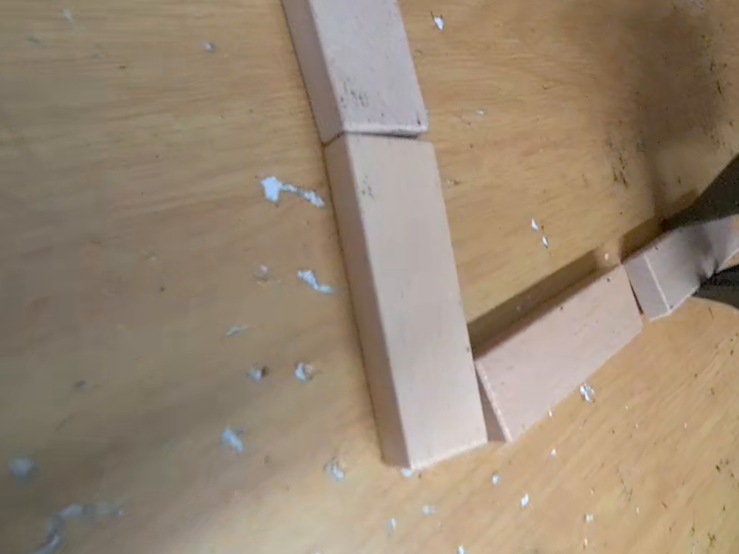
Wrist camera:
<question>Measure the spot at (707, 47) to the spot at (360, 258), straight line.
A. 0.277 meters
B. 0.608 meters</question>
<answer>A</answer>
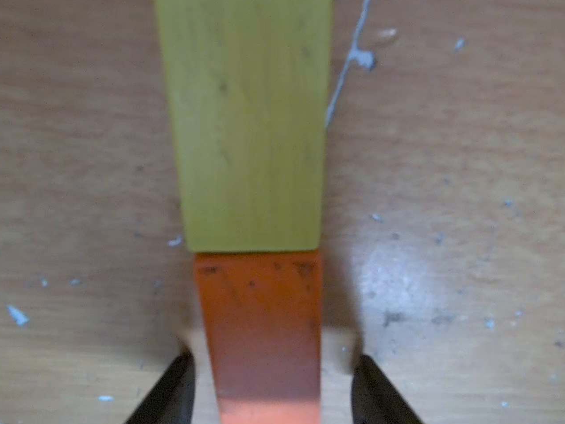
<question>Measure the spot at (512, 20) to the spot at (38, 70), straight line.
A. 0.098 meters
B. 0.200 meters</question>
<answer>A</answer>
